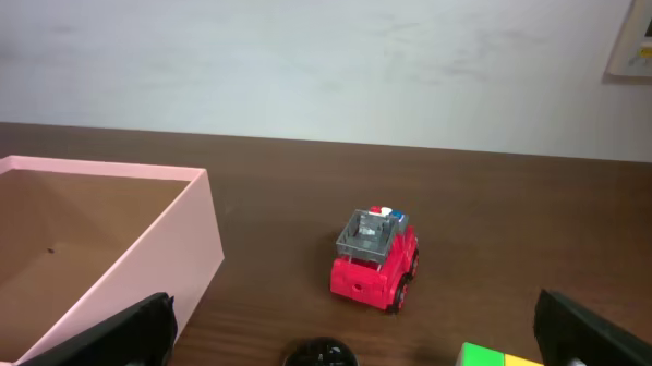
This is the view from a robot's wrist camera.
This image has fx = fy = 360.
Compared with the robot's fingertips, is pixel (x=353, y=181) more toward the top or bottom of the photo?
Top
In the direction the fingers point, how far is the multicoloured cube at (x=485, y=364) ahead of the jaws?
2.9 in
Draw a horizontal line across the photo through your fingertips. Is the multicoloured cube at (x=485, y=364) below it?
Yes
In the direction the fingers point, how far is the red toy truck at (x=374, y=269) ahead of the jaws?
5.8 in
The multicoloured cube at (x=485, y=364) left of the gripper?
No
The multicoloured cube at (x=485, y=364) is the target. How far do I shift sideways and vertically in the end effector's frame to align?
Right: 3.2 in / down: 4.4 in
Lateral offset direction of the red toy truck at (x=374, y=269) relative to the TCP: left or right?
Right
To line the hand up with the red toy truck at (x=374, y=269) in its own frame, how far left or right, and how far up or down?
Right: 0.8 in / down: 4.0 in
